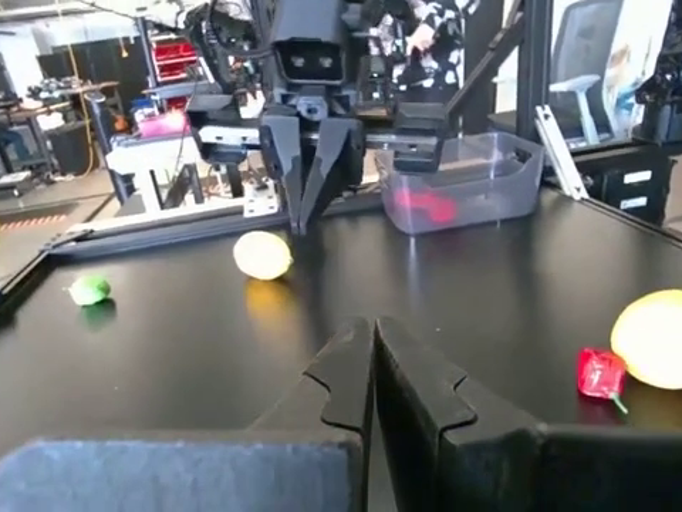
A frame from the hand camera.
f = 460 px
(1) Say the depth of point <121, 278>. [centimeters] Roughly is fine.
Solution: Close to 56 cm.
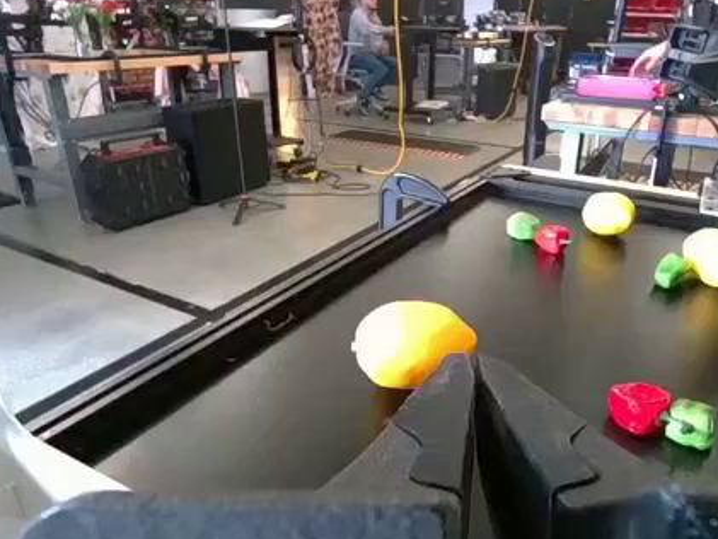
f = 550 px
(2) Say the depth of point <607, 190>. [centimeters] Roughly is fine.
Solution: Close to 72 cm.
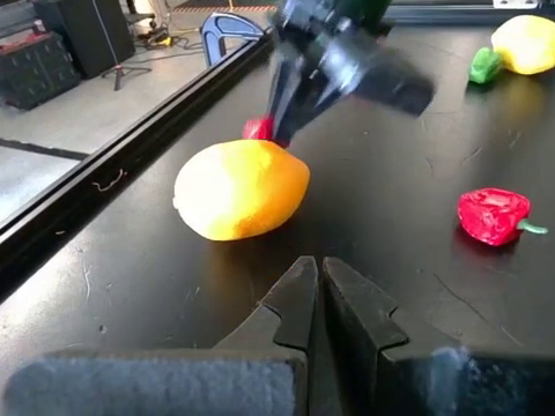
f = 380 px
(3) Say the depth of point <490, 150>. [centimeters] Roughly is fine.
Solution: Close to 28 cm.
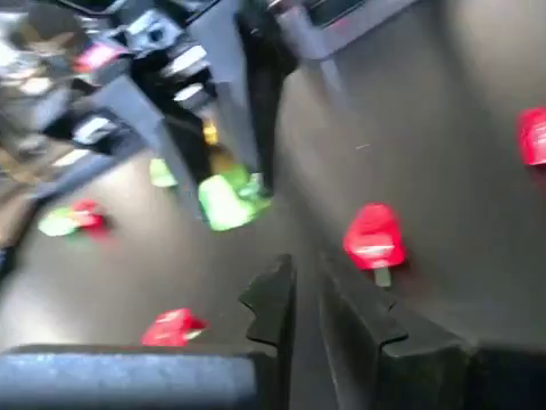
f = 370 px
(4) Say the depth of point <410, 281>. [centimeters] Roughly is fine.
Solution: Close to 19 cm.
